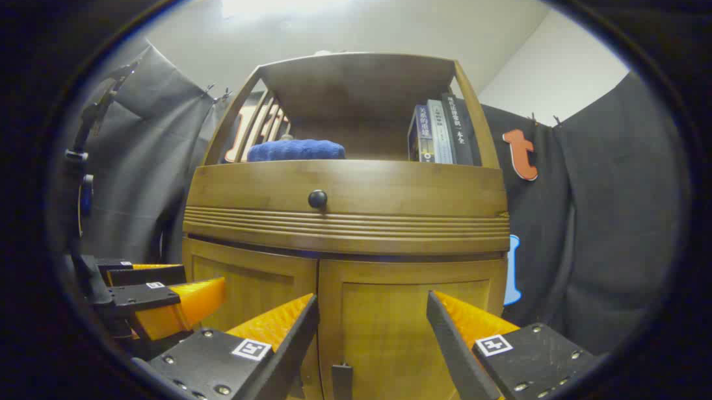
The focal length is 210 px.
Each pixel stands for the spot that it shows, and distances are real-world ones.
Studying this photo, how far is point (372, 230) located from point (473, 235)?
124 millimetres

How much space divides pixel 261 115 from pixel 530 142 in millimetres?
1098

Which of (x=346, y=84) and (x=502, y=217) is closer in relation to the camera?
(x=502, y=217)

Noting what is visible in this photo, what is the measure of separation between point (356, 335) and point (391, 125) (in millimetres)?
711

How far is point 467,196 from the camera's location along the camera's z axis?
239mm

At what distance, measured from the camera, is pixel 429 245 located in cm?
21.8

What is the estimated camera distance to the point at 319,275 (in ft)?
0.756

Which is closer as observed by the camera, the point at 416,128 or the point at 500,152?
the point at 416,128

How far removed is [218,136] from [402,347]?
0.513m

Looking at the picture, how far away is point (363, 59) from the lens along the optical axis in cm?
44.3

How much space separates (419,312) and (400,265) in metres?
0.076

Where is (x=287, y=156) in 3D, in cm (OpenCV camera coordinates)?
(-10.5, -7.7, 30.2)

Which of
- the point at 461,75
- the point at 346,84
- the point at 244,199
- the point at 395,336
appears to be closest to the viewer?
the point at 395,336

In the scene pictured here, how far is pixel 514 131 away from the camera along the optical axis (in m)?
0.697

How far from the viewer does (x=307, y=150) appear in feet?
0.992

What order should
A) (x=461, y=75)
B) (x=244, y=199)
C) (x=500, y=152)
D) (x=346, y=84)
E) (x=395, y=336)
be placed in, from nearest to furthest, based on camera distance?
(x=395, y=336), (x=244, y=199), (x=461, y=75), (x=346, y=84), (x=500, y=152)

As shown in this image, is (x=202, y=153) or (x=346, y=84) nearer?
(x=346, y=84)

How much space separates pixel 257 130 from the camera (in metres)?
0.504

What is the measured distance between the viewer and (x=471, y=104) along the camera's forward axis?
0.360m

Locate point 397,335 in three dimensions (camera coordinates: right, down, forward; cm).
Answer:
(4.9, 19.0, 20.2)

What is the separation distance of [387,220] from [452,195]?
0.092m

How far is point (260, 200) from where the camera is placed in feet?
0.833

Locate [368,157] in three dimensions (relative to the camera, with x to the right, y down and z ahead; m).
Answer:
(0.039, -0.158, 0.660)
